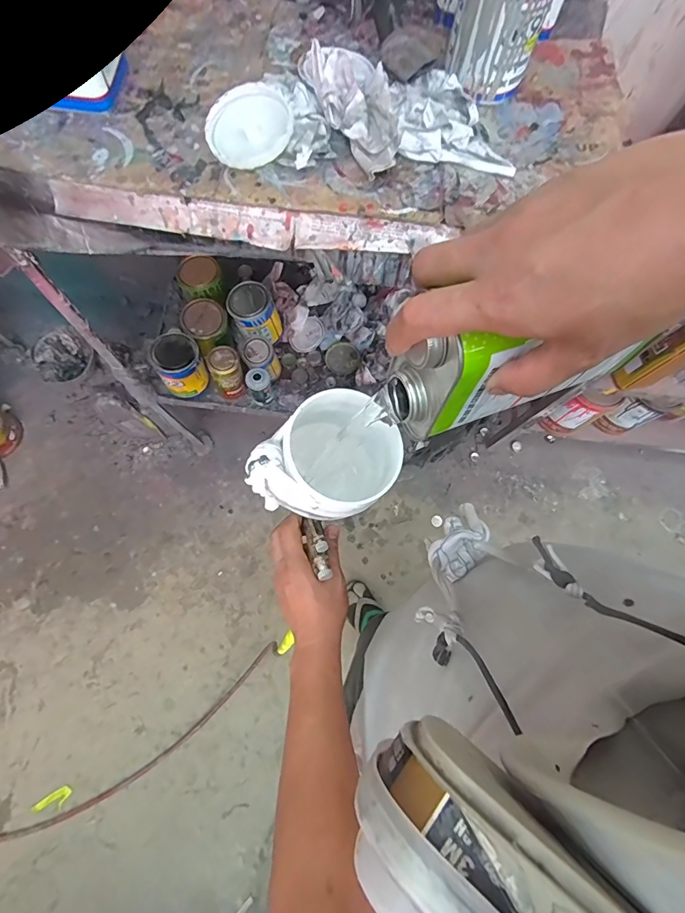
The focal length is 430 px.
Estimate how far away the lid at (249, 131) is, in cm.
49.0
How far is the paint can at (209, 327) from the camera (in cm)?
103.5
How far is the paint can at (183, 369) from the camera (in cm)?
101.6
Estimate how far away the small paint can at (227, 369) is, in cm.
102.4
